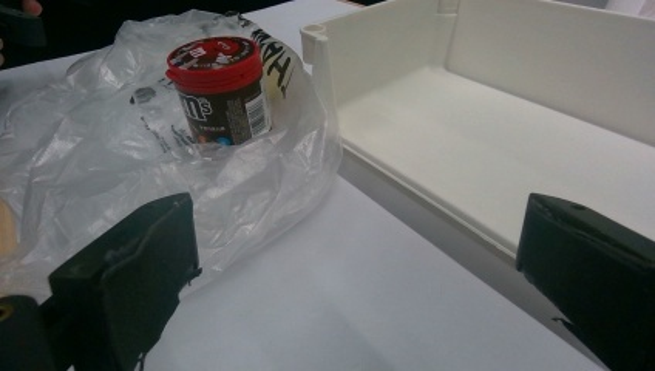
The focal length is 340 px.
[request] So how much further back is the surface at (127, 115) than the surface at (417, 178), then (inches)?
[reply] 1.8 inches
[request] What depth would a depth sensor at the camera report for the jar at (220, 87) (inches)?
[reply] 8.8 inches
[request] I'm wondering how far the bag at (95, 155) is from the jar at (220, 87). I need it in inches.
[reply] 3.7 inches
[request] Is the camera closer to the surface at (40, 98) than to the bag at (95, 155)? (yes/no)
[reply] No
[request] What's the depth of the surface at (504, 286) in this frame (inches)?
[reply] 7.2 inches
